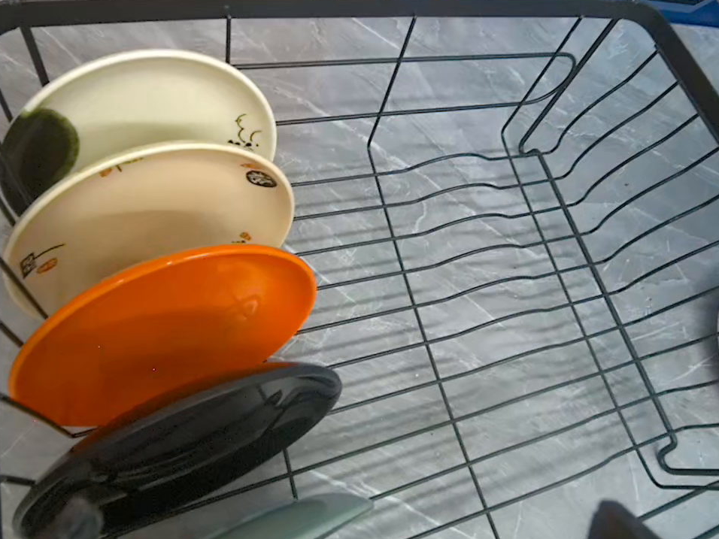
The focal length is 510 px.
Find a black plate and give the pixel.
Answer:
[189, 434]

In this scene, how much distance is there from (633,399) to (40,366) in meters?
0.418

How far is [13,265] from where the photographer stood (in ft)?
0.764

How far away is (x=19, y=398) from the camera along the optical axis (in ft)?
0.711

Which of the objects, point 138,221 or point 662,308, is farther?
point 662,308

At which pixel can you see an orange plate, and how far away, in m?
[165,325], 0.257 m

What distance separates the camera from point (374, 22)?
0.513 m

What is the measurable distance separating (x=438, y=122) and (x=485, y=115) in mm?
56

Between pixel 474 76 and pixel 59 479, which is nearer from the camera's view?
pixel 59 479

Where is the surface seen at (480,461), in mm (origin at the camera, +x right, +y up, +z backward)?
(85, -126, -367)

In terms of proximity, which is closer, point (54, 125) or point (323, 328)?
point (54, 125)

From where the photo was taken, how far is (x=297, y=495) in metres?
0.321

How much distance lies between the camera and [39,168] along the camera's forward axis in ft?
0.812

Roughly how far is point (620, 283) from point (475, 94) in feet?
0.718

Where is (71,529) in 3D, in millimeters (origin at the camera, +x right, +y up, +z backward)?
(-48, -40, -84)

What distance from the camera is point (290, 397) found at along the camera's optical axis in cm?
23.7

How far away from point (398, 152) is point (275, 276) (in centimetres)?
23.7

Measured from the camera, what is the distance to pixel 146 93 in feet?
0.855

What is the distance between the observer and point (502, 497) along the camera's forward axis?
0.362 metres
